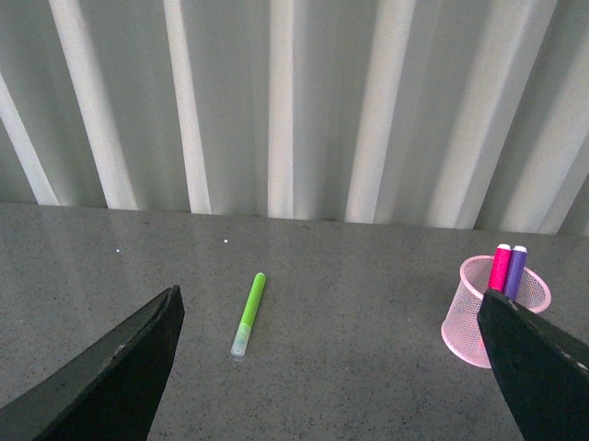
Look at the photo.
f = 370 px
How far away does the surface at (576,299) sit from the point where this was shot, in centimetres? 52.4 centimetres.
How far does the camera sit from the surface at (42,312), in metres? 0.464 metres.
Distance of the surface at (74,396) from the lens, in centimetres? 6.1 centimetres.
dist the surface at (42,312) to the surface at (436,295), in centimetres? 52.5 centimetres.
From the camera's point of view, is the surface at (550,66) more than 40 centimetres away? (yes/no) Yes.
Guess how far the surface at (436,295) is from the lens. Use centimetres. 51.8 centimetres.
